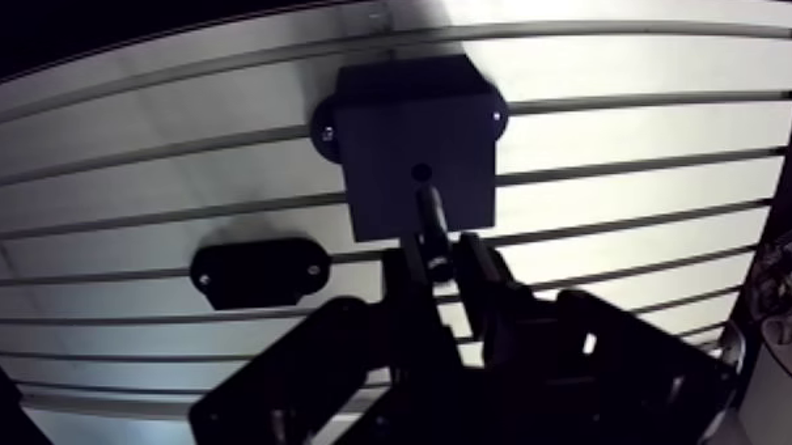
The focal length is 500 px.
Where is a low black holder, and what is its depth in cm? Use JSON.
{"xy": [259, 272], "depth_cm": 34.6}
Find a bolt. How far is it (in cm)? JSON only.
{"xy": [431, 219], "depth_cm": 18.8}
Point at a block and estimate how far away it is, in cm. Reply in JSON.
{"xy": [414, 117], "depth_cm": 22.4}
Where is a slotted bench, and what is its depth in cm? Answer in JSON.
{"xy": [636, 123], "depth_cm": 29.4}
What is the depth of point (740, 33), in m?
0.257
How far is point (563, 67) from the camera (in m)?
0.277
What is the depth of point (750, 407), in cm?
190.8
